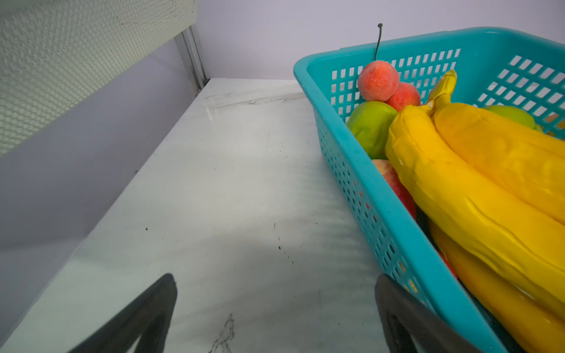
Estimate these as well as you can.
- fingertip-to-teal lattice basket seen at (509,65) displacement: Right: 26.4 cm / up: 9.0 cm / forward: 18.5 cm
